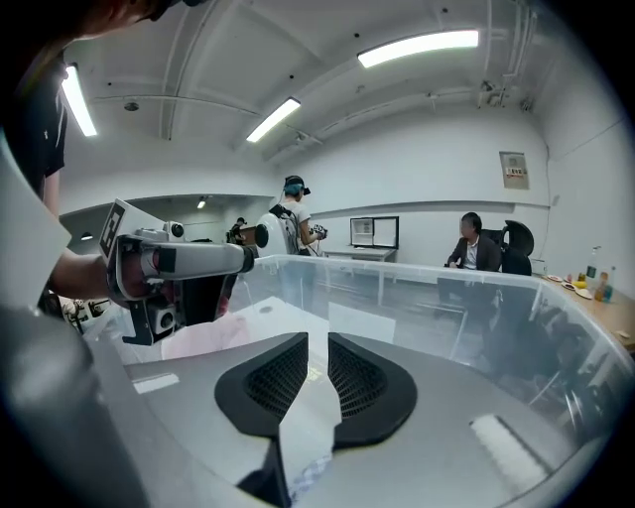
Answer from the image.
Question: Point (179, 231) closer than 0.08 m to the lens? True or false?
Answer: false

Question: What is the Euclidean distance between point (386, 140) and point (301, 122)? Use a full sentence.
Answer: In the real scene, point (386, 140) and point (301, 122) are separated by 1.7 m, point to point.

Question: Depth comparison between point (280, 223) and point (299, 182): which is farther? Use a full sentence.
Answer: Of point (280, 223) and point (299, 182), the camera is farther from point (299, 182).

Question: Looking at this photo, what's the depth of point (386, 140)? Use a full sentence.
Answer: Seen from the camera, point (386, 140) lies at a depth of 2.1 m.

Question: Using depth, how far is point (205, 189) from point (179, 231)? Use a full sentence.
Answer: The 3D distance between point (205, 189) and point (179, 231) comes to 3.7 m.

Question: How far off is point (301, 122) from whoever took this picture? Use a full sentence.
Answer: From the lens, point (301, 122) is about 2.3 m away.

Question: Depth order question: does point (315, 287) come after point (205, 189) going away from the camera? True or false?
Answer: false

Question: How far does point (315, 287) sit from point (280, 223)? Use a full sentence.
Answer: A straight line from point (280, 223) to point (315, 287) would be 0.9 m long.

